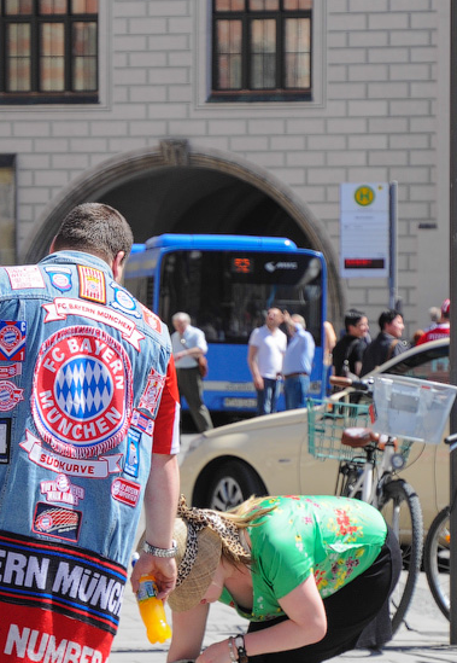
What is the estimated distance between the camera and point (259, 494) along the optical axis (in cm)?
1136

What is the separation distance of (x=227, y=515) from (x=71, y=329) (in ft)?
2.55

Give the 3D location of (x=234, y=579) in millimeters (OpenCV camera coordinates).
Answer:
(16, 664, 4714)

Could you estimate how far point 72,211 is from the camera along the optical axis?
15.5 feet

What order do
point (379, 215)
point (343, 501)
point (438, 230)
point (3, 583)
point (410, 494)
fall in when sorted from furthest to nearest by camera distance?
point (438, 230) → point (379, 215) → point (410, 494) → point (343, 501) → point (3, 583)

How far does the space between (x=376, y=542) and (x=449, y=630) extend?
3.89 metres

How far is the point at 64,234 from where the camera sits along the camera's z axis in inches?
178

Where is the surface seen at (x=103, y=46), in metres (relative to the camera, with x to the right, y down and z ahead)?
(-2.36, -5.36, 33.07)

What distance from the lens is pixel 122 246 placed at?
4566mm

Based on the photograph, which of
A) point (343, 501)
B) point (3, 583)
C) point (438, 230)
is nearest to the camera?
point (3, 583)

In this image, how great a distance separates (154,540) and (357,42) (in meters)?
28.8

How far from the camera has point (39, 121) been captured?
33339 millimetres

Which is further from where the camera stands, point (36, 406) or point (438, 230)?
point (438, 230)

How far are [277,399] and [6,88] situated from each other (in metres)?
13.8

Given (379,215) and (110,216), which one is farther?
(379,215)

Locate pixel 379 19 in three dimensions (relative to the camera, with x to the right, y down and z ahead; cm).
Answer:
(278, -574, 3252)

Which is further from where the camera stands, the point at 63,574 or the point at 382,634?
the point at 382,634

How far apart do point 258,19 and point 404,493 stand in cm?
2522

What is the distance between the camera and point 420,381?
801cm

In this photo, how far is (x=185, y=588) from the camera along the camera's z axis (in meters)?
4.61

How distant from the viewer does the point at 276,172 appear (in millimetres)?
32990

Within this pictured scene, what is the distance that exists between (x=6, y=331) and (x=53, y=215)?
96.1 ft

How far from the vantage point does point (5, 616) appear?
13.7ft
